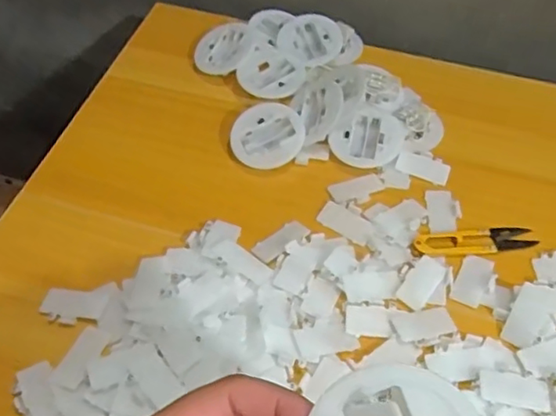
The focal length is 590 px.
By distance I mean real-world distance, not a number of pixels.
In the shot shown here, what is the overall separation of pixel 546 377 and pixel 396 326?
108 millimetres

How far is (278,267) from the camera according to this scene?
46.5 cm

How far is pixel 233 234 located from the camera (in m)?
0.486

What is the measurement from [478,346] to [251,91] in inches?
12.41

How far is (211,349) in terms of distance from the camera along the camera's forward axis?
413mm

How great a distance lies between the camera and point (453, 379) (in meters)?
0.417

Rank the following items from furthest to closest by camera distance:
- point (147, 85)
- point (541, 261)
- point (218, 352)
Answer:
point (147, 85) > point (541, 261) > point (218, 352)

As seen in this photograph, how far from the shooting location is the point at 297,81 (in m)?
0.584

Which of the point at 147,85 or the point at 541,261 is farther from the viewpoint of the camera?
the point at 147,85

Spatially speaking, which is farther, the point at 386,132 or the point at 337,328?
the point at 386,132

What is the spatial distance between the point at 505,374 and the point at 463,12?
0.407 metres

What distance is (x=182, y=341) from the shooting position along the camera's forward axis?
41.8cm

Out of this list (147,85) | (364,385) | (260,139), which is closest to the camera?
(364,385)

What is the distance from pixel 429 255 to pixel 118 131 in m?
0.303

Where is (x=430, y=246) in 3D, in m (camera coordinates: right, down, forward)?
(0.126, 0.032, 0.485)

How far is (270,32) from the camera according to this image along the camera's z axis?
0.618m

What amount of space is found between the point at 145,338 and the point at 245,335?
7.2 cm

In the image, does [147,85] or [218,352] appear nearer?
[218,352]

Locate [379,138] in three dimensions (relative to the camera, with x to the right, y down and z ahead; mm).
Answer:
(93, -64, 541)

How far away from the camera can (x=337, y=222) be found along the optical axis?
19.73 inches

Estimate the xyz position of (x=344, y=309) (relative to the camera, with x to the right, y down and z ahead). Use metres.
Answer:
(0.051, 0.078, 0.449)

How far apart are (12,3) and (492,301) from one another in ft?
2.396

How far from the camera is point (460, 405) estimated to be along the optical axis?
219 mm
